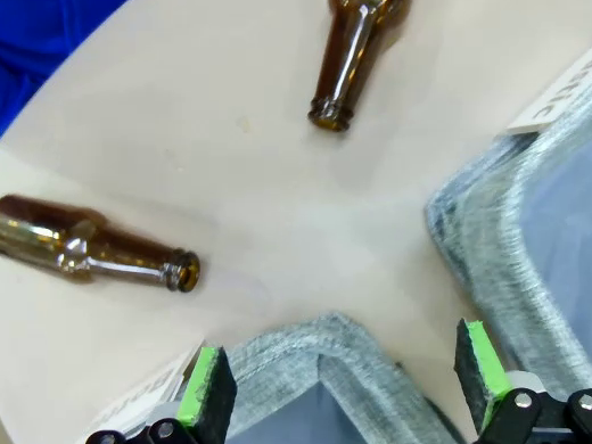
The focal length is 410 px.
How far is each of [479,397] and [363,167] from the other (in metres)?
0.182

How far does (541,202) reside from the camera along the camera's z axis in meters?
0.225

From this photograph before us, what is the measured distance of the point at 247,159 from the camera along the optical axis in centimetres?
28.1

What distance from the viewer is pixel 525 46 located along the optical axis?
24.8 centimetres

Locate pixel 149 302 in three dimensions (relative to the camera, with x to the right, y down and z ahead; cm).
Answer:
(-10.7, 5.8, 28.5)

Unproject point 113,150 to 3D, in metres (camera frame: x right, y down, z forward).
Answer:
(-0.148, -0.058, 0.309)

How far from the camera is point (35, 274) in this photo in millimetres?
315

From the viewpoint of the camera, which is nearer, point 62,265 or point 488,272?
point 488,272

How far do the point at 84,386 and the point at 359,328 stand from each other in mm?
242

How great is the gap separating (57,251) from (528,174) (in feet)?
0.929

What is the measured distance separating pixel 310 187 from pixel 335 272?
0.058 meters

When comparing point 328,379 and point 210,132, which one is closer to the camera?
point 328,379

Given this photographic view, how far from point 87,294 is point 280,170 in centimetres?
18.4

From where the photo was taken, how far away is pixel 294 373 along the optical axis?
8.23 inches

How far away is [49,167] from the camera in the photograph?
1.064 feet

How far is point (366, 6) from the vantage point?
0.237m

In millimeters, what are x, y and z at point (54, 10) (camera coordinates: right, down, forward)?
(-235, -204, 312)

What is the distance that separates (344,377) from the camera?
0.178 m

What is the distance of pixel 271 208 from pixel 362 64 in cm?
11.1

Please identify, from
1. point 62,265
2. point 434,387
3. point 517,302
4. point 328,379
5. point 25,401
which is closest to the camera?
point 517,302

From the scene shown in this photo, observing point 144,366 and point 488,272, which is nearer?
point 488,272

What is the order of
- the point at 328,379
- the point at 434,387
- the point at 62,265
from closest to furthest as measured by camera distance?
the point at 328,379, the point at 434,387, the point at 62,265

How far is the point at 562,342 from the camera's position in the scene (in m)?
0.121
